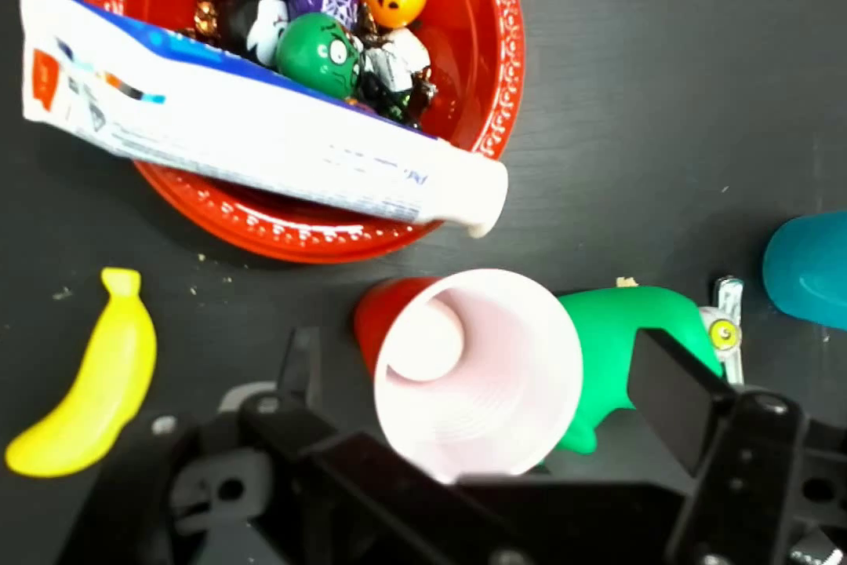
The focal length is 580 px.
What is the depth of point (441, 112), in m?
0.27
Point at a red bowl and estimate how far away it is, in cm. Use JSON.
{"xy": [302, 232], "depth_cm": 23.9}
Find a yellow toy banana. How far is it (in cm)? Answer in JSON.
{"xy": [68, 440], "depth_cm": 24.8}
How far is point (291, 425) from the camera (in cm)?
10.9
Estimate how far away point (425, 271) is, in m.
0.30
